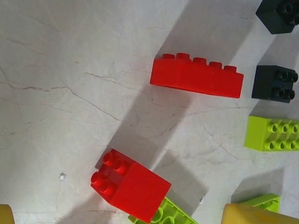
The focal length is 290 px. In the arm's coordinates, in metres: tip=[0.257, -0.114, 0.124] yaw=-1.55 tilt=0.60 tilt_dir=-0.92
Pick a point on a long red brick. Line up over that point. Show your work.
Long red brick: at (197, 76)
Where the gripper would land: (35, 149)
Error right in the image: about 0.104 m
Error up in the image: about 0.047 m
Image right, in the arm's axes = (cos(yaw), sin(yaw)) = (cos(-1.55), sin(-1.55)) = (0.021, -1.000)
Image up, in the arm's axes = (-sin(yaw), cos(yaw)) = (1.000, 0.021)
Move = error right * image right + error up * image up = 0.104 * (0.021, -1.000) + 0.047 * (1.000, 0.021) = (0.049, -0.103) m
Target = tip + move = (0.257, -0.114) + (0.049, -0.103) = (0.306, -0.217) m
Distance to move = sqrt(0.049^2 + (-0.103)^2) = 0.114 m
Already lined up (within 0.02 m)? 0.114 >= 0.02, so no
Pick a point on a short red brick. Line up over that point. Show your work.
Short red brick: at (130, 186)
Where the gripper would land: (35, 149)
Error right in the image: about 0.053 m
Error up in the image: about -0.023 m
Image right, in the arm's axes = (cos(yaw), sin(yaw)) = (cos(-1.55), sin(-1.55)) = (0.021, -1.000)
Image up, in the arm's axes = (-sin(yaw), cos(yaw)) = (1.000, 0.021)
Move = error right * image right + error up * image up = 0.053 * (0.021, -1.000) + (-0.023) * (1.000, 0.021) = (-0.022, -0.053) m
Target = tip + move = (0.257, -0.114) + (-0.022, -0.053) = (0.235, -0.167) m
Distance to move = sqrt((-0.022)^2 + (-0.053)^2) = 0.057 m
Already lined up (within 0.02 m)? 0.057 >= 0.02, so no
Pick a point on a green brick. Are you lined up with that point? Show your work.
Green brick: at (277, 134)
Where the gripper would land: (35, 149)
Error right in the image: about 0.219 m
Error up in the image: about -0.009 m (as if seen from straight overhead; perspective puts the point's pixel above the landing spot)
Image right, in the arm's axes = (cos(yaw), sin(yaw)) = (cos(-1.55), sin(-1.55)) = (0.021, -1.000)
Image up, in the arm's axes = (-sin(yaw), cos(yaw)) = (1.000, 0.021)
Move = error right * image right + error up * image up = 0.219 * (0.021, -1.000) + (-0.009) * (1.000, 0.021) = (-0.004, -0.219) m
Target = tip + move = (0.257, -0.114) + (-0.004, -0.219) = (0.253, -0.333) m
Distance to move = sqrt((-0.004)^2 + (-0.219)^2) = 0.219 m
Lined up (within 0.02 m)? 0.219 >= 0.02, so no
